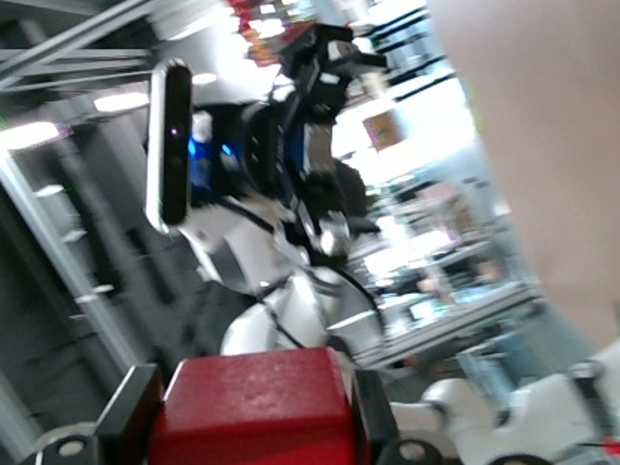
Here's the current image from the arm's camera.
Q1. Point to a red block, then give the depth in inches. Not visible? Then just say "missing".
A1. (251, 440), 5 inches

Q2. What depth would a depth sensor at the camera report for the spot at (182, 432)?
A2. 5 inches

